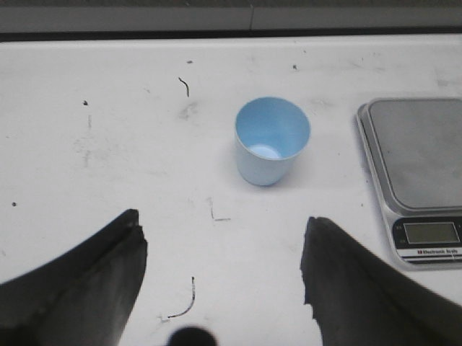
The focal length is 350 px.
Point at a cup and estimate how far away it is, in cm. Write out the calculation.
Pixel: (272, 140)
Endpoints: (272, 96), (272, 184)
Size in pixels = 184 - 96 = 88 px
Actual size ≈ 9.8 cm
Depth = focal length × actual size / size in pixels = 350 × 9.8 / 88 = 39.0 cm
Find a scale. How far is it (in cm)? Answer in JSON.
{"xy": [419, 176], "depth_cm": 37.7}
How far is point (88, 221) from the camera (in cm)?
36.9
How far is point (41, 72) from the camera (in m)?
0.463
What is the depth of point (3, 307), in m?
0.062
